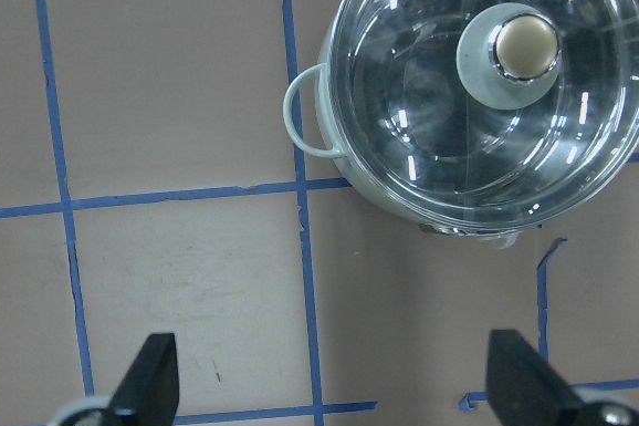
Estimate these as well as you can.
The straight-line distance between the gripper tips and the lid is 0.249 m.
